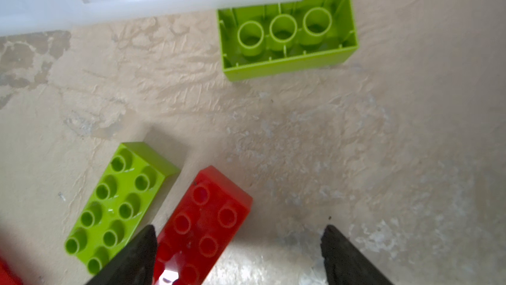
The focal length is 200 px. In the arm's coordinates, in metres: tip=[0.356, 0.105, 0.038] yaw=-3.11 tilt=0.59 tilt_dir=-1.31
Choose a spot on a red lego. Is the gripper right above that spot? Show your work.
Red lego: pixel (211, 213)
Going straight down, the gripper lands at: (244, 225)
Gap right in the image ≈ -0.013 m
Gap up in the image ≈ 0.012 m
Image right, in the arm's axes = (cos(yaw), sin(yaw)) = (cos(-3.11), sin(-3.11)) = (-1.000, -0.032)
Image up, in the arm's axes = (-sin(yaw), cos(yaw)) = (0.032, -1.000)
Move = gap right × image right + gap up × image up = -0.013 × (-1.000, -0.032) + 0.012 × (0.032, -1.000) = (0.013, -0.012) m
New position = tip + move = (0.356, 0.105) + (0.013, -0.012) = (0.369, 0.093) m
Distance to move = √(0.013² + (-0.012)²) = 0.018 m
Lined up (within 0.02 m)? 0.018 < 0.02, so yes
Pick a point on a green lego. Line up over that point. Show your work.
Green lego: pixel (278, 38)
Going straight down, the gripper lands at: (244, 225)
Gap right in the image ≈ 0.021 m
Gap up in the image ≈ 0.094 m
Image right, in the arm's axes = (cos(yaw), sin(yaw)) = (cos(-3.11), sin(-3.11)) = (-1.000, -0.032)
Image up, in the arm's axes = (-sin(yaw), cos(yaw)) = (0.032, -1.000)
Move = gap right × image right + gap up × image up = 0.021 × (-1.000, -0.032) + 0.094 × (0.032, -1.000) = (-0.018, -0.095) m
New position = tip + move = (0.356, 0.105) + (-0.018, -0.095) = (0.338, 0.010) m
Distance to move = √((-0.018)² + (-0.095)²) = 0.097 m
Lined up before moving (within 0.02 m)? 0.097 ≥ 0.02, so no
